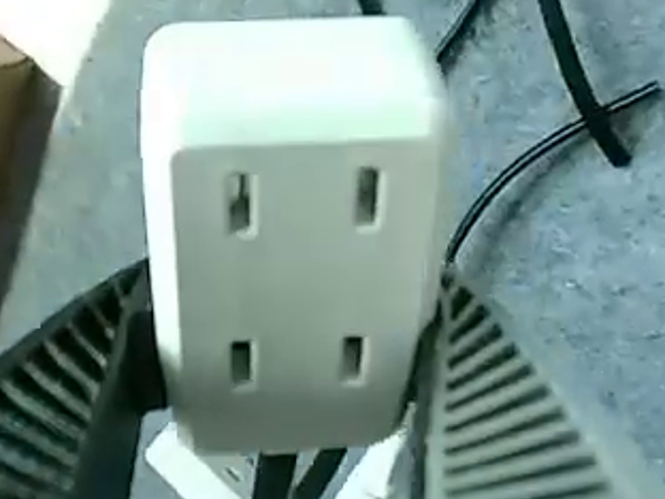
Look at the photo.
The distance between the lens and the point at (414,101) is 9.9 cm.
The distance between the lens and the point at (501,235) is 30.7 cm.
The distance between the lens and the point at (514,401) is 10.2 cm.
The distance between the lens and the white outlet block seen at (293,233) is 10.4 cm.
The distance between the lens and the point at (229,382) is 11.8 cm.
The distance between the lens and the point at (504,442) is 9.7 cm.
